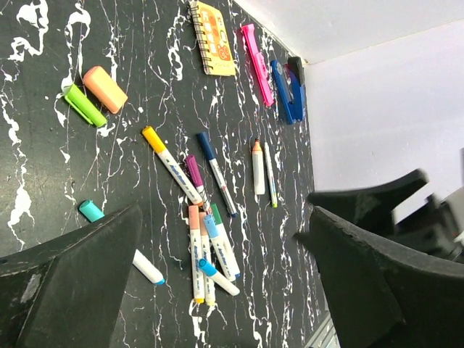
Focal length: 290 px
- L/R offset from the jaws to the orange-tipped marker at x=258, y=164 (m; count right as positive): 0.056
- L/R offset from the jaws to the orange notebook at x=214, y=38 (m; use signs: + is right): -0.020
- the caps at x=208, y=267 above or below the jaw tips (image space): below
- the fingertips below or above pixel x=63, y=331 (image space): above
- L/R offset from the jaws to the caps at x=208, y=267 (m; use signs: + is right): -0.021
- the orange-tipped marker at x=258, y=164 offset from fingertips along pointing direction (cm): 26.3
